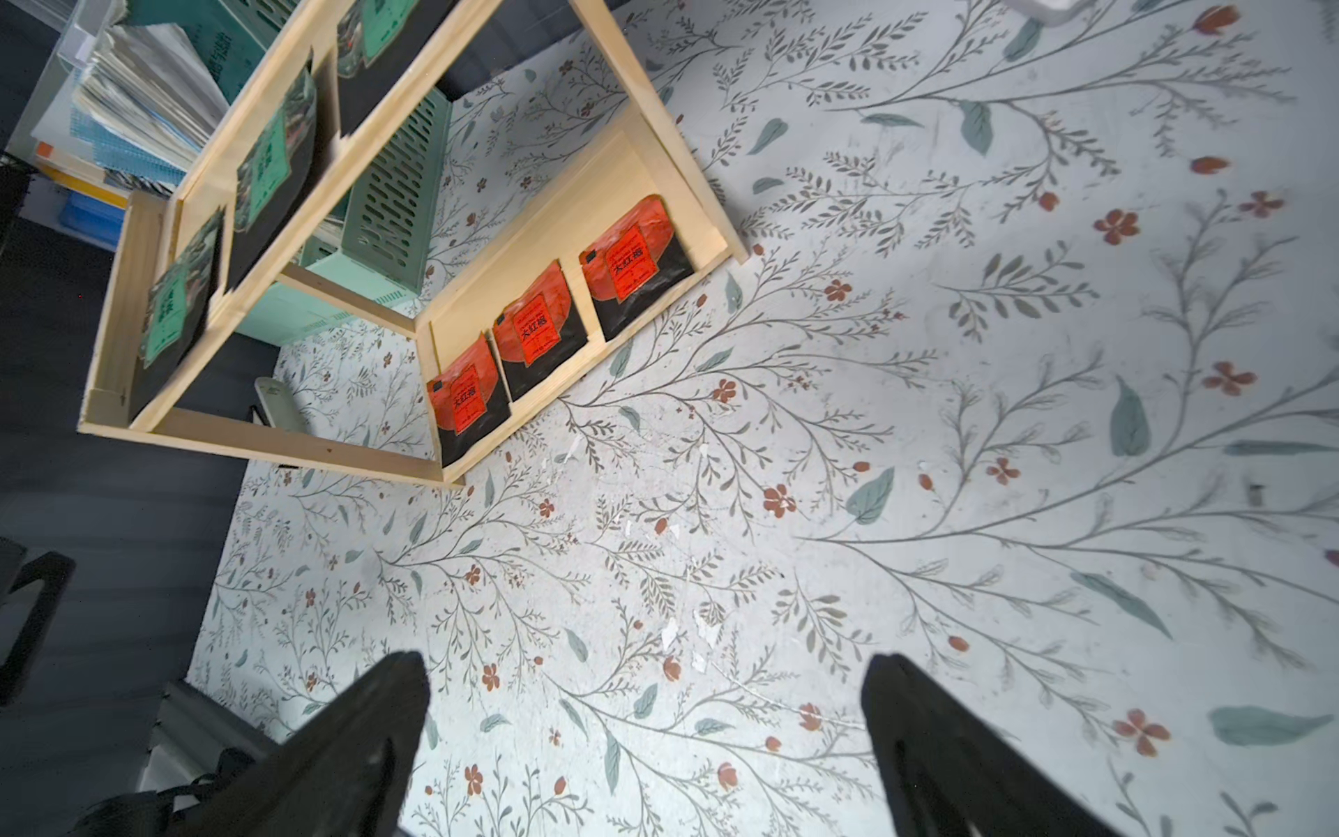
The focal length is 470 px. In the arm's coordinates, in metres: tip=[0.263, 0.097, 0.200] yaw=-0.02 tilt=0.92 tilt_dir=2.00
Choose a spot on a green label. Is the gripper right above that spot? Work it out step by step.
Green label: pixel (169, 303)
Going straight down, the gripper lands at: (822, 623)
Gap right in the picture ≈ -0.269 m
Gap up in the picture ≈ 0.141 m
Picture right, in the arm's axes = (cos(yaw), sin(yaw)) = (cos(-0.02), sin(-0.02)) = (1.000, -0.020)
Picture up, in the arm's axes = (-sin(yaw), cos(yaw)) = (0.020, 1.000)
Move = gap right · picture right + gap up · picture up = -0.269 · (1.000, -0.020) + 0.141 · (0.020, 1.000) = (-0.266, 0.146) m
Goal = tip + move = (0.263, 0.097) + (-0.266, 0.146) = (-0.003, 0.243) m
Length of the move = √((-0.266)² + 0.146²) = 0.303 m
Lined up (within 0.02 m)? 0.303 ≥ 0.02, so no
